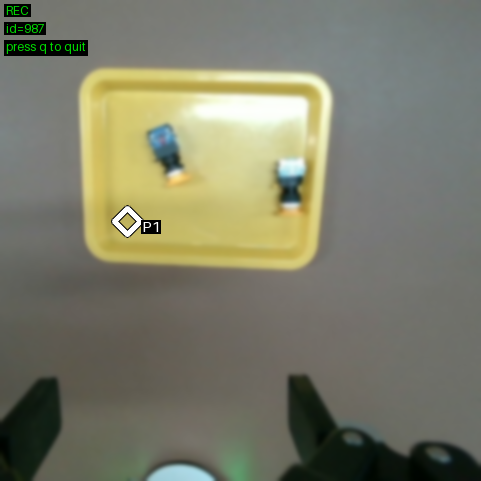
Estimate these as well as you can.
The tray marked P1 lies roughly 43.9 cm from the fingertips.
